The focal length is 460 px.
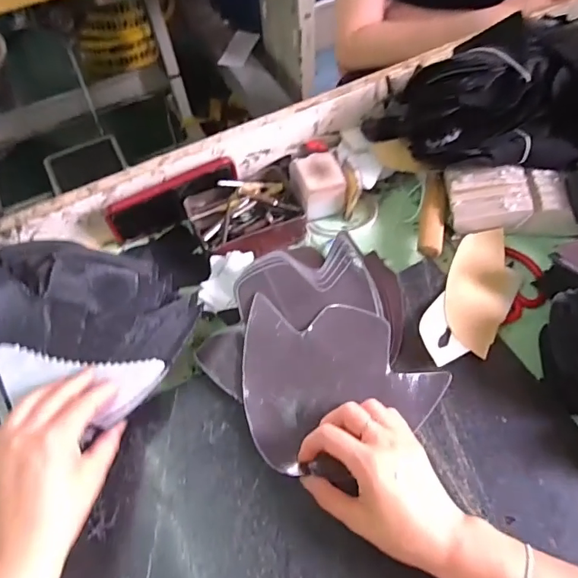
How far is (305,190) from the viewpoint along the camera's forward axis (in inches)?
21.16

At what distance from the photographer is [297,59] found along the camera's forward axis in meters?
1.56

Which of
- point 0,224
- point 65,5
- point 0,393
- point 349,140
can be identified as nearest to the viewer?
point 0,393

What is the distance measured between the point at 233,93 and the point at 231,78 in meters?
0.09

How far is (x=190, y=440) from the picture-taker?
0.43m

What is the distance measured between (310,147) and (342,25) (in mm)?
351

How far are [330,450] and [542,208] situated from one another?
0.35 metres

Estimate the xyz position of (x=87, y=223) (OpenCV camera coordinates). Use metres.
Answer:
(-0.238, -0.077, 0.546)

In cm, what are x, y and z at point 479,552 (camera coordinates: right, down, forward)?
(13.4, 18.5, 32.5)

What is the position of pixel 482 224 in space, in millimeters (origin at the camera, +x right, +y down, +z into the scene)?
(216, -72, 518)

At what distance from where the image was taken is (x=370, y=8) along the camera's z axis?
2.589 feet

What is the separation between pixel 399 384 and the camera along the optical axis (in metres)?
0.43

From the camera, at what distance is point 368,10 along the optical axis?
0.79 m

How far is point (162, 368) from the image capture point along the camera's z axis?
0.43m

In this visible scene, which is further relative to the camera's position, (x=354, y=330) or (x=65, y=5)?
(x=65, y=5)

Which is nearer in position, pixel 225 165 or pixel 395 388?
pixel 395 388

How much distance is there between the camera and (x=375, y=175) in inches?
22.06

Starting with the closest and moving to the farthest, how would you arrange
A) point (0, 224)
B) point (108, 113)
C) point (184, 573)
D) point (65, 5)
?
point (184, 573) → point (0, 224) → point (65, 5) → point (108, 113)

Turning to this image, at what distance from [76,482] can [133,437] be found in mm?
89

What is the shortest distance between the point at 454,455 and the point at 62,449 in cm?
32.1

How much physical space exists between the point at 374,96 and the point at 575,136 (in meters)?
0.24

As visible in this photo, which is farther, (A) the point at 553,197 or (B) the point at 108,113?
(B) the point at 108,113

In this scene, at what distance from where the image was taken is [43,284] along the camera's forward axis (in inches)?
17.03
